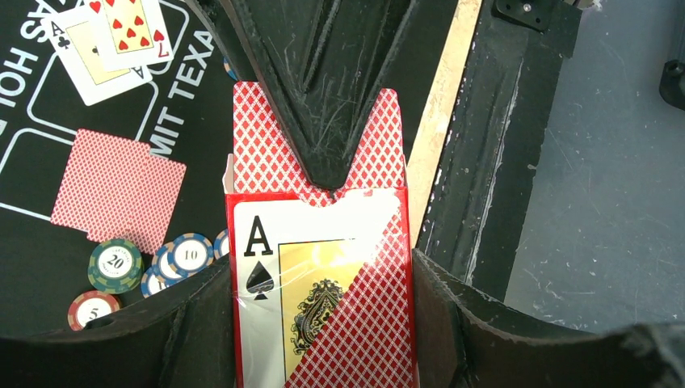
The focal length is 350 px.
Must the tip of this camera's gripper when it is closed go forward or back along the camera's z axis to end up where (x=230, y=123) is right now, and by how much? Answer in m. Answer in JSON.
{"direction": "forward", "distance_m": 0.195}

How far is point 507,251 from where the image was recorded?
0.38 metres

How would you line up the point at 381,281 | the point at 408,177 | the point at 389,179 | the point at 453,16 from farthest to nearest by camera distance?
the point at 453,16
the point at 408,177
the point at 389,179
the point at 381,281

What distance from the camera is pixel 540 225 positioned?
38.8 cm

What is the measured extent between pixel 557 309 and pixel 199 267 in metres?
0.38

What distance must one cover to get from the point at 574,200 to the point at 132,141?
47.3cm

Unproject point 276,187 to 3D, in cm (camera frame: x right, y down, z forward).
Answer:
(-2.4, -0.3, 11.8)

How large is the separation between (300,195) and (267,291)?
0.111 ft

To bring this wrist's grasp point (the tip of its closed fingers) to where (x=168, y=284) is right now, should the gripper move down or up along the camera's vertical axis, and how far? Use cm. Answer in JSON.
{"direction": "down", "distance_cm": 5.4}

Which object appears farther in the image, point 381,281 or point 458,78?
point 458,78

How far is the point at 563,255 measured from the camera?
39.0 cm

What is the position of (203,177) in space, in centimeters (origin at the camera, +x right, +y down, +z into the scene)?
(-13.7, -1.9, 32.8)

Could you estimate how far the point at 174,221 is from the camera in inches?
12.61

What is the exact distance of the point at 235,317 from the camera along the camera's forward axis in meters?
0.08

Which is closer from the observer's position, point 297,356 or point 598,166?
point 297,356

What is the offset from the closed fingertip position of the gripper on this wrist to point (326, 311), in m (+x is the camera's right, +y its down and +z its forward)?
(0.001, 0.014, -0.031)

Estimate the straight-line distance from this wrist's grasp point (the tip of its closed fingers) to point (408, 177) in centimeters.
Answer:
23.6

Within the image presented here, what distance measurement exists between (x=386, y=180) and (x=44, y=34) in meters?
0.37

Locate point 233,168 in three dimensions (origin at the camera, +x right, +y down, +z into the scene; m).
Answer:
(-0.039, -0.010, 0.118)

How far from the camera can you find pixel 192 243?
1.038 ft

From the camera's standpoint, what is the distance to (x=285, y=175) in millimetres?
120

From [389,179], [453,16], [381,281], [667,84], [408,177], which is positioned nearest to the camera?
[381,281]

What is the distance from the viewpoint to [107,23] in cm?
32.1

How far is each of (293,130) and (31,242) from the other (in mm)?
322

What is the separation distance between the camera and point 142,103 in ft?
1.06

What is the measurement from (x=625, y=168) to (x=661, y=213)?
0.07m

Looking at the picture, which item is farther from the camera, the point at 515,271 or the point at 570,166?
the point at 570,166
